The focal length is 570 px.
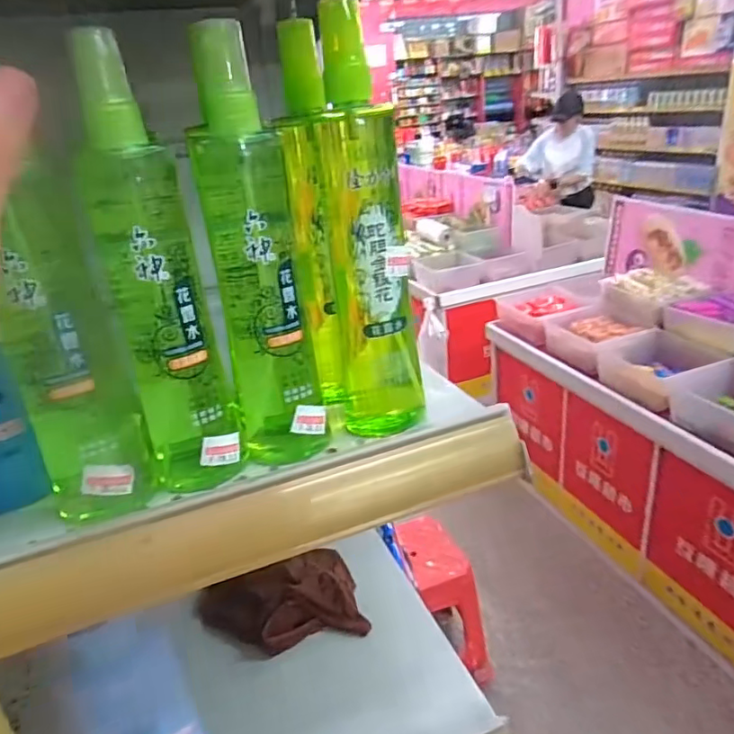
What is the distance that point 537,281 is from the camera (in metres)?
2.662

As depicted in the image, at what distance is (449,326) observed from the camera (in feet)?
9.654

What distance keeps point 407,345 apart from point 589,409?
1.944 meters

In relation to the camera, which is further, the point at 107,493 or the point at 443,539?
the point at 443,539

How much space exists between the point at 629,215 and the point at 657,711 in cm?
181.0

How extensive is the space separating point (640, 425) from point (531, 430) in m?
0.649

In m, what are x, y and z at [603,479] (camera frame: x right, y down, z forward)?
(0.889, 0.425, 2.149)

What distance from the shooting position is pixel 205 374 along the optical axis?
28.2 centimetres

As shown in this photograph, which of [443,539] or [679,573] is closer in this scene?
[443,539]

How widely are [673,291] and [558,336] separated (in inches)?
19.20

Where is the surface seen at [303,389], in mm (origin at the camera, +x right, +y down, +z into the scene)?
(-34, 12, 303)

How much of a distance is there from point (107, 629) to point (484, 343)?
2.476 meters

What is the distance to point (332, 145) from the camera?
0.279 meters

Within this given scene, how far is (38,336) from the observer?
0.248m

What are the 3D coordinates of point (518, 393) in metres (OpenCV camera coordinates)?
(0.669, 0.117, 2.519)

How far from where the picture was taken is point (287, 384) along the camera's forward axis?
299mm

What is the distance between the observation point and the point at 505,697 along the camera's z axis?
5.795 feet

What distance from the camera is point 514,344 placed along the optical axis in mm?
2422

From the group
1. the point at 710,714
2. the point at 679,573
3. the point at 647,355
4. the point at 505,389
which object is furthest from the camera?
the point at 505,389

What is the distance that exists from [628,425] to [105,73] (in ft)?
6.490

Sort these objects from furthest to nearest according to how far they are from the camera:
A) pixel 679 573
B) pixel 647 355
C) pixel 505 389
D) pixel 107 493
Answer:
pixel 505 389, pixel 647 355, pixel 679 573, pixel 107 493

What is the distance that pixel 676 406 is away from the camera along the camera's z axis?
5.602 ft
